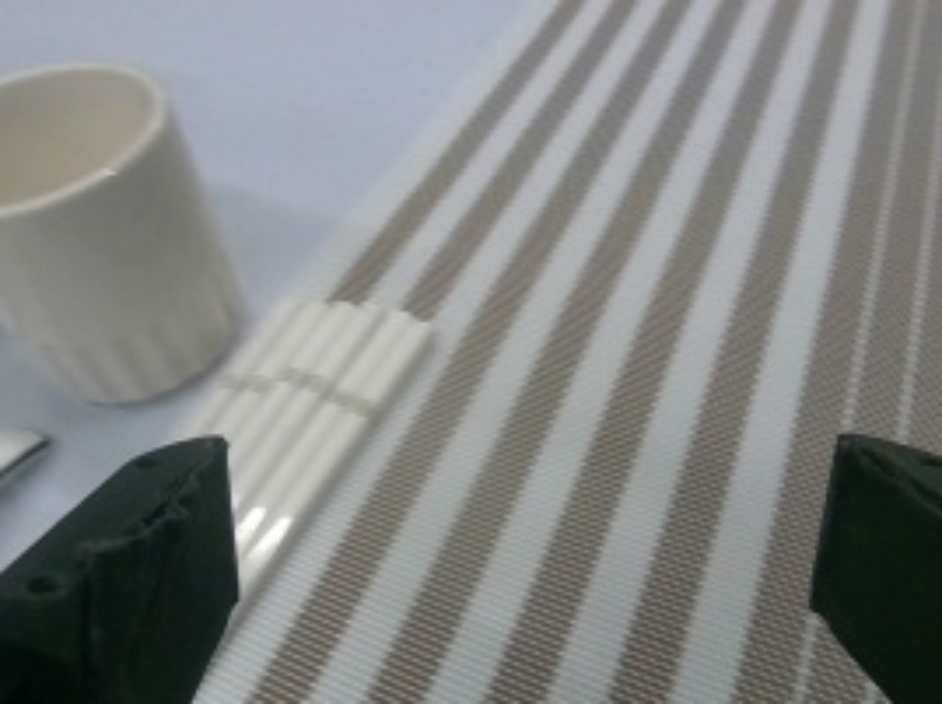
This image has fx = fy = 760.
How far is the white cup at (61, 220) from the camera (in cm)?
18.8
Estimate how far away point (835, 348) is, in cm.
20.6
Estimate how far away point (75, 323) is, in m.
0.182
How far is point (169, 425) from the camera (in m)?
0.205
